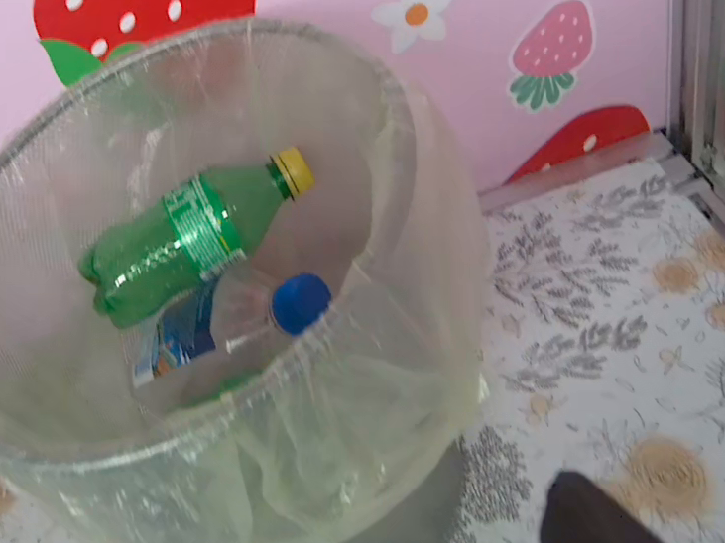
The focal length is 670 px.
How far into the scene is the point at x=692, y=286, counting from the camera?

It's roughly 55.3 centimeters from the lens.

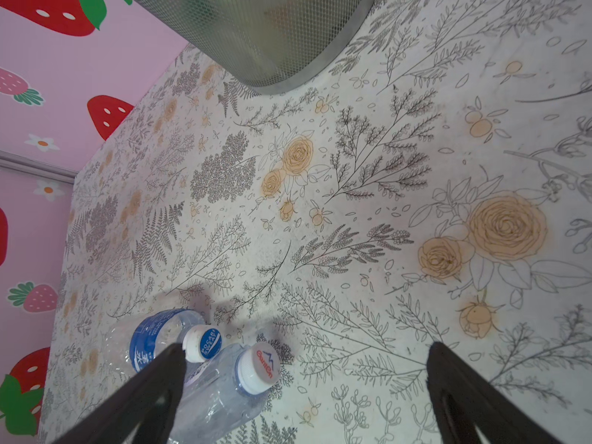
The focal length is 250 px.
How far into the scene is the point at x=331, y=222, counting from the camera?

It's roughly 22.4 centimeters from the lens.

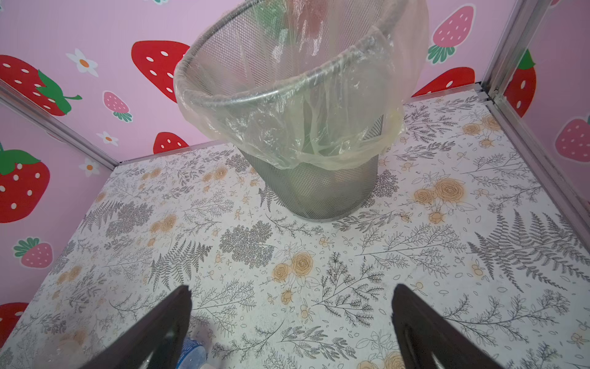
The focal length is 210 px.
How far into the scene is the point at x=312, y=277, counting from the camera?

It's roughly 35.2 centimeters from the lens.

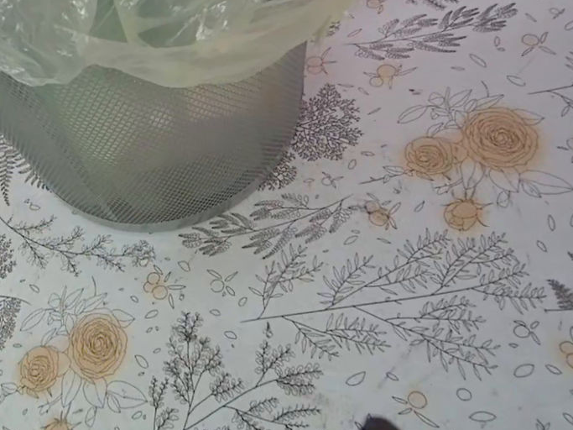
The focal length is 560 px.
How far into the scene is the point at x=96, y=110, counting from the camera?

It's roughly 25.6 centimeters from the lens.

